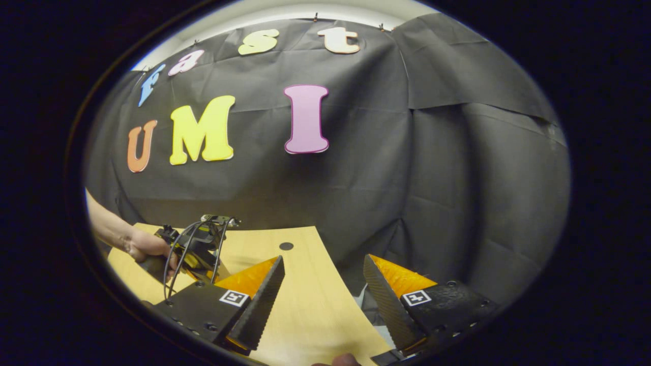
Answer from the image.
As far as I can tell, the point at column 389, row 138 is 628 millimeters from the camera.
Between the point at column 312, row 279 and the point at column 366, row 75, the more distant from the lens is the point at column 366, row 75.
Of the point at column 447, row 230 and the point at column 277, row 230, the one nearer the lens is the point at column 447, row 230.
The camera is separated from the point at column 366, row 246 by 757 millimeters.
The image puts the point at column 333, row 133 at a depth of 590 millimeters.
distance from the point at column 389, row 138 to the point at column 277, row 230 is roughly 655 millimeters
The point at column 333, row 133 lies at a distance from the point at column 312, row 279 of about 573 millimeters.
